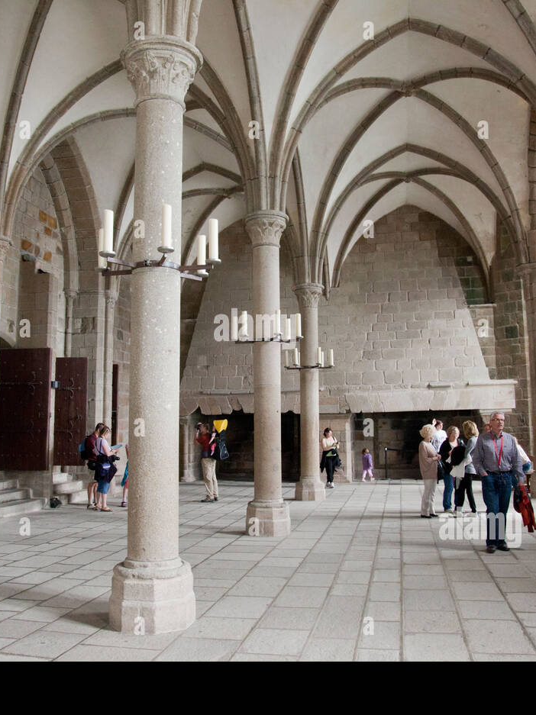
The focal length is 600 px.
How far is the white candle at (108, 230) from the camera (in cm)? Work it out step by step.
Opposite edges: (107, 209), (107, 257)
Actual size ≈ 30.0 cm
Size in the image = 257 − 209 = 48 px
Depth = focal length × actual size ÷ size in the image = 600 × 30.0 ÷ 48 = 375.0 cm
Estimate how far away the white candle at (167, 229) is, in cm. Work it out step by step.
Opposite edges: (166, 204), (166, 254)
Actual size ≈ 31.9 cm
Size in the image = 254 − 204 = 50 px
Depth = focal length × actual size ÷ size in the image = 600 × 31.9 ÷ 50 = 382.8 cm
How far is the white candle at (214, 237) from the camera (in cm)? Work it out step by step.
Opposite edges: (213, 218), (214, 263)
Actual size ≈ 31.5 cm
Size in the image = √((214 − 213)² + (263 − 218)²) = 45 px
Depth = focal length × actual size ÷ size in the image = 600 × 31.5 ÷ 45 = 420.0 cm
